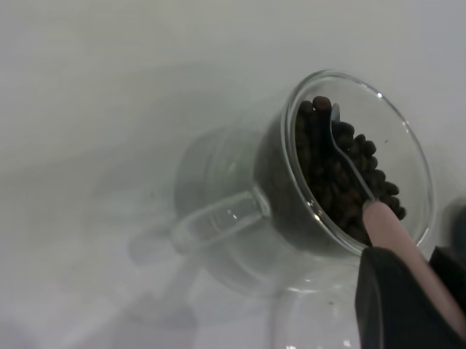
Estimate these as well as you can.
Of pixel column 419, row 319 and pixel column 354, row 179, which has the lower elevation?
Pixel column 354, row 179
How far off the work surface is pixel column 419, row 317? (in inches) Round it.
About 6 in
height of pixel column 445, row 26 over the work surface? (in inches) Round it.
About 0 in
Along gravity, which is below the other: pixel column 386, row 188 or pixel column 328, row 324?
Pixel column 328, row 324
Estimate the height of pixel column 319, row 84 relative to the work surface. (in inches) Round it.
About 3 in
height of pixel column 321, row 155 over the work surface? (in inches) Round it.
About 3 in
